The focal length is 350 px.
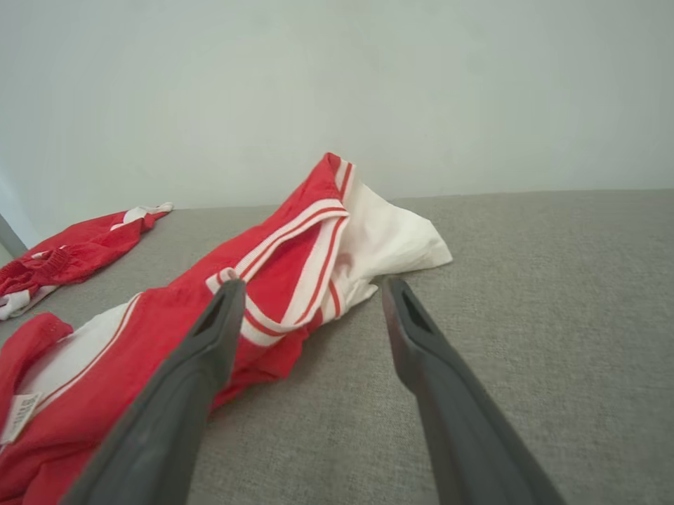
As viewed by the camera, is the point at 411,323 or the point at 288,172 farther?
the point at 288,172

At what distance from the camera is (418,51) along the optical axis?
44.2 centimetres

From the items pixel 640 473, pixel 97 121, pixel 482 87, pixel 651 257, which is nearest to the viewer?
pixel 640 473

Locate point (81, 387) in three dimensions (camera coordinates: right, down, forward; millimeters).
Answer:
(-130, 69, 168)

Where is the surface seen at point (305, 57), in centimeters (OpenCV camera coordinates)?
(-4.4, -27.7, 48.5)

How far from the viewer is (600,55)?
1.280 ft

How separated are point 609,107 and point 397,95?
0.844ft

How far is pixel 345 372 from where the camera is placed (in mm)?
206

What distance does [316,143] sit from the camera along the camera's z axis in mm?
551

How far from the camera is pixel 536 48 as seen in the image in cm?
40.5

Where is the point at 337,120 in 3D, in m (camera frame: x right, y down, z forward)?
(0.000, -0.200, 0.522)

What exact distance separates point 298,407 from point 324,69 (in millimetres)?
455

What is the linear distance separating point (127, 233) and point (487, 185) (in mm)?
496

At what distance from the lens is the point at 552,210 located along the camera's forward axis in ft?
1.032

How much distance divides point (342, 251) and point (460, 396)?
6.82 inches

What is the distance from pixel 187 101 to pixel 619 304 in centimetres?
63.7

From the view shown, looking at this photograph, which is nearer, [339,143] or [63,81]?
[339,143]

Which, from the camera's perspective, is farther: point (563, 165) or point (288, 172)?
point (288, 172)

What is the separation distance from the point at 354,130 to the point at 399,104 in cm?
7.5

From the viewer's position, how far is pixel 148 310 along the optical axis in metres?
0.203

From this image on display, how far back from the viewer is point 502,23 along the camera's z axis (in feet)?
1.316

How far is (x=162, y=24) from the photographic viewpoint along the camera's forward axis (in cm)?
51.9

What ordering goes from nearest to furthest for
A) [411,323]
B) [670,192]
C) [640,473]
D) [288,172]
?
[411,323], [640,473], [670,192], [288,172]
